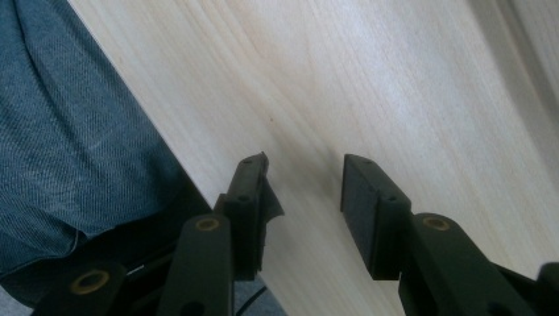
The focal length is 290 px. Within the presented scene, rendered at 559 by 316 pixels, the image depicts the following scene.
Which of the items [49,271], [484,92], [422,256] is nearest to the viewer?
[422,256]

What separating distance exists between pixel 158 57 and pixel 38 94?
0.280 feet

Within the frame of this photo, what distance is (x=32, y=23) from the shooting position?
153 millimetres

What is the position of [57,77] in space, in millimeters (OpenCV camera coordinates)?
(-117, -43, 150)

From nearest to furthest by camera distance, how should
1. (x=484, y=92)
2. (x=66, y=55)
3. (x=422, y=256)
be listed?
(x=422, y=256) → (x=484, y=92) → (x=66, y=55)

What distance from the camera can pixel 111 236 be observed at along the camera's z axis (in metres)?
0.27

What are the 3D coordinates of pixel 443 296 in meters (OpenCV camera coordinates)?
(0.029, 0.025, 0.051)

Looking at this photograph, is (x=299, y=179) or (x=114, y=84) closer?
(x=299, y=179)

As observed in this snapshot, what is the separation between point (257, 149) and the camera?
12.1 centimetres

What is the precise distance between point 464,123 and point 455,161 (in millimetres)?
16

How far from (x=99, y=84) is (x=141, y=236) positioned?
0.16m

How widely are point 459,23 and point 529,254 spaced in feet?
0.35

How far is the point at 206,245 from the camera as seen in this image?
6.2 centimetres

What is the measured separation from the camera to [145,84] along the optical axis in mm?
117

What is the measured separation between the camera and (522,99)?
11.3 centimetres

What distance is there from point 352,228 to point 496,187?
7.7cm

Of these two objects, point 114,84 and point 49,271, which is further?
point 49,271

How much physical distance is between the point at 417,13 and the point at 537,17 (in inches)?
1.74

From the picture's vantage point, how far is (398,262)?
0.07m

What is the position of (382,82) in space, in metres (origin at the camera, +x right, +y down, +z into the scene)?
(0.041, -0.030, 0.114)

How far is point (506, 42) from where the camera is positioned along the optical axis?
109mm

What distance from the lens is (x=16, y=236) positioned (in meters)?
0.19
